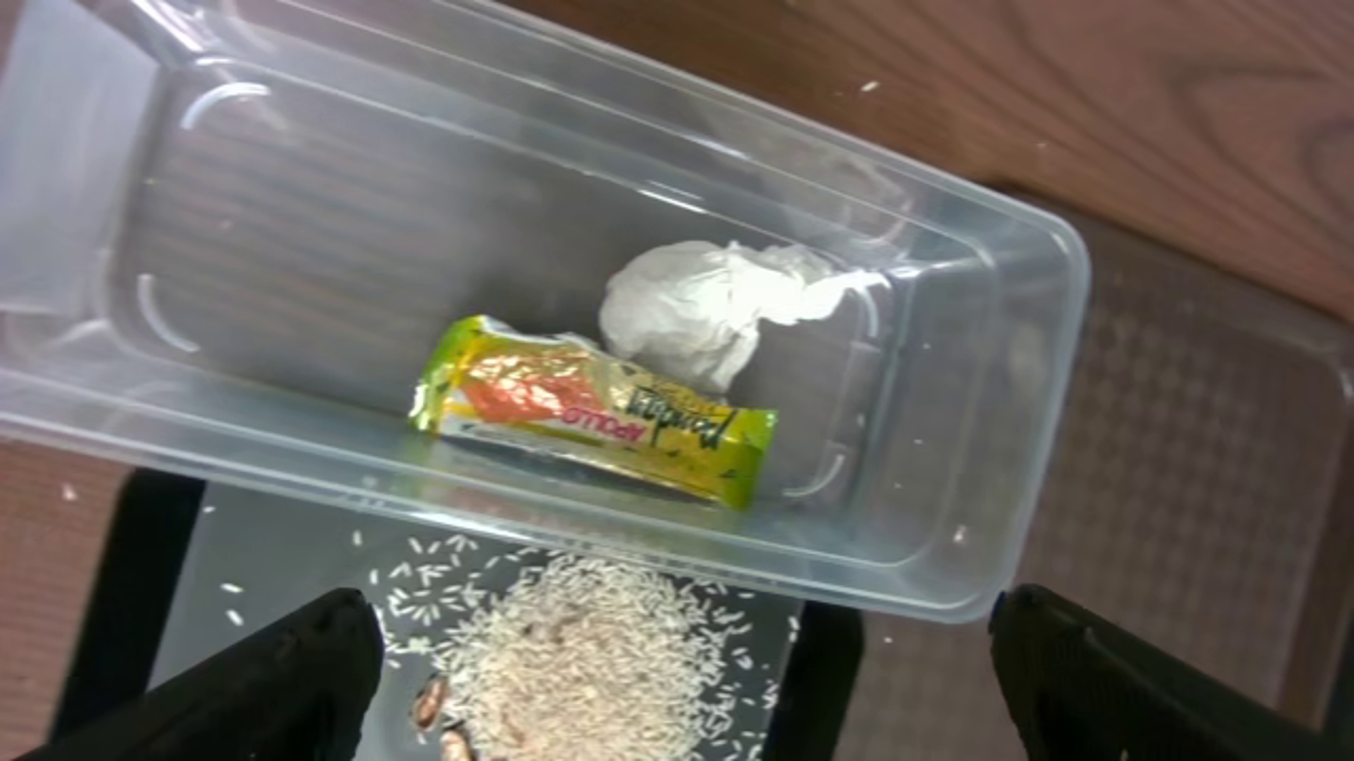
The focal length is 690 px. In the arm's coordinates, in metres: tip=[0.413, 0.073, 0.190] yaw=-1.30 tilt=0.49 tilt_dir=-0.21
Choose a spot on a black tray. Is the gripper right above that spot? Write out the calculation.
Black tray: at (278, 571)
Where the gripper would land: (569, 458)
Gap right in the picture ≈ -0.110 m
Gap up in the picture ≈ -0.045 m
Picture right, in the arm's axes = (cos(yaw), sin(yaw)) = (cos(-1.30), sin(-1.30)) = (0.267, -0.964)
Picture up, in the arm's axes = (-sin(yaw), cos(yaw)) = (0.964, 0.267)
Move = gap right × picture right + gap up × picture up = -0.110 × (0.267, -0.964) + (-0.045) × (0.964, 0.267) = (-0.073, 0.094) m
Target = tip + move = (0.413, 0.073) + (-0.073, 0.094) = (0.340, 0.167) m
Length of the move = √((-0.073)² + 0.094²) = 0.119 m
Lined up (within 0.02 m)? 0.119 ≥ 0.02, so no
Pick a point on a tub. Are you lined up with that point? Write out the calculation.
Tub: at (252, 233)
Where the gripper would land: (569, 458)
Gap right in the picture ≈ -0.117 m
Gap up in the picture ≈ 0.084 m
Picture right, in the arm's axes = (cos(yaw), sin(yaw)) = (cos(-1.30), sin(-1.30)) = (0.267, -0.964)
Picture up, in the arm's axes = (-sin(yaw), cos(yaw)) = (0.964, 0.267)
Move = gap right × picture right + gap up × picture up = -0.117 × (0.267, -0.964) + 0.084 × (0.964, 0.267) = (0.050, 0.135) m
Target = tip + move = (0.413, 0.073) + (0.050, 0.135) = (0.463, 0.208) m
Length of the move = √(0.050² + 0.135²) = 0.144 m
Lined up (within 0.02 m)? 0.144 ≥ 0.02, so no
